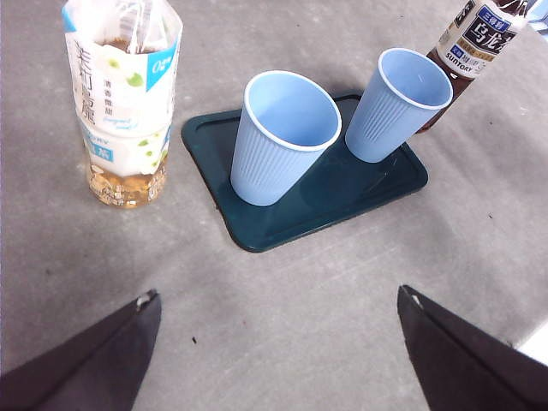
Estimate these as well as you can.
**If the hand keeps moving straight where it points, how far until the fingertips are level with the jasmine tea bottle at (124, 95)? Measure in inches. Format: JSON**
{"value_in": 5}

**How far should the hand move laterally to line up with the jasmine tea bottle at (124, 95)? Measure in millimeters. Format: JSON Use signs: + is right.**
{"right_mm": -93}

